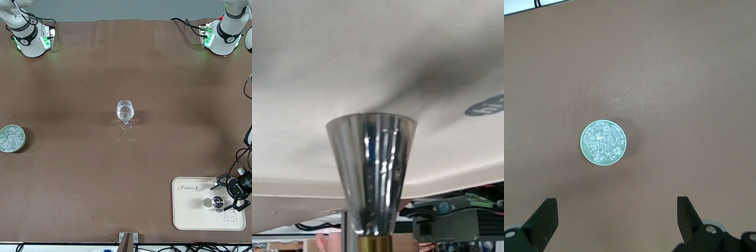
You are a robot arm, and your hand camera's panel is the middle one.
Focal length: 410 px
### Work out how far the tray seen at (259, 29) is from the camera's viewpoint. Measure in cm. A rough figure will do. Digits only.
10

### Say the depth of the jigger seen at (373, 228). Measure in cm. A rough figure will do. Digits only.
17

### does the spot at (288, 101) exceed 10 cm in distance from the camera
yes

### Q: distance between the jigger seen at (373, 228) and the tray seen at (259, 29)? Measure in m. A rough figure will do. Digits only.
0.10

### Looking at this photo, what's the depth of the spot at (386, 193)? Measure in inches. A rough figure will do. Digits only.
7

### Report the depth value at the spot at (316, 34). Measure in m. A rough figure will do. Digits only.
0.11

